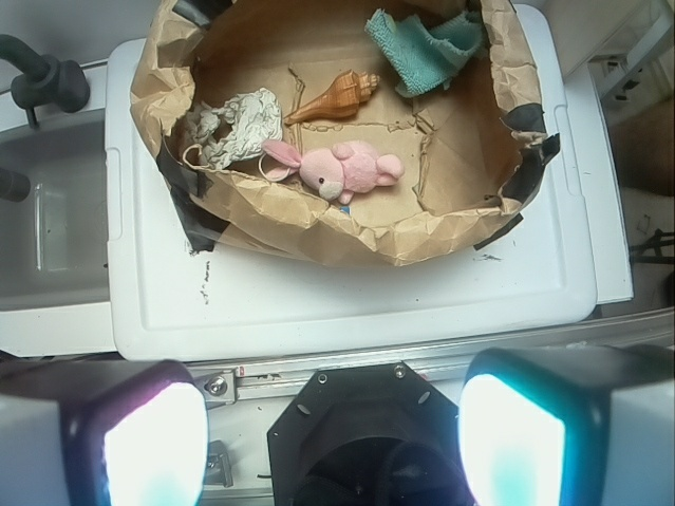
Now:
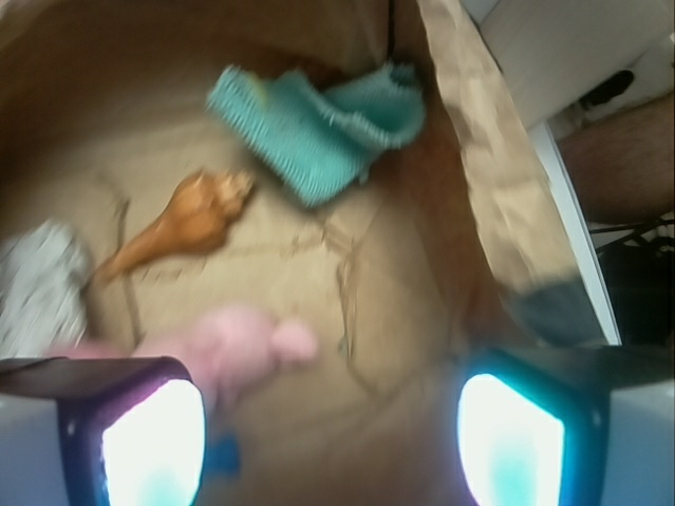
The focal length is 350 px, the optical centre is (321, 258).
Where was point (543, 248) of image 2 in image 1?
[523, 92]
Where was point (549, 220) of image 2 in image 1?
[530, 81]
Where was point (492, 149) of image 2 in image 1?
[504, 45]
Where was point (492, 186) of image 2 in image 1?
[502, 63]
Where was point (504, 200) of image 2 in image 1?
[507, 69]
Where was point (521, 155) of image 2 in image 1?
[520, 51]
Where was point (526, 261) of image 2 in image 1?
[513, 97]
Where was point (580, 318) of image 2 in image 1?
[535, 121]
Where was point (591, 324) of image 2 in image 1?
[540, 124]
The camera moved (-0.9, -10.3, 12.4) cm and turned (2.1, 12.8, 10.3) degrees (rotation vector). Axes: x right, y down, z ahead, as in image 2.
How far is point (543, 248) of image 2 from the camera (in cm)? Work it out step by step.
In image 1: (523, 92)
Lens distortion: too large to triangulate
Estimated depth ≈ 9.7 cm
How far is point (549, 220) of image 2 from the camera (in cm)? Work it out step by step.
In image 1: (530, 81)
Lens distortion: too large to triangulate
Estimated depth ≈ 9.8 cm
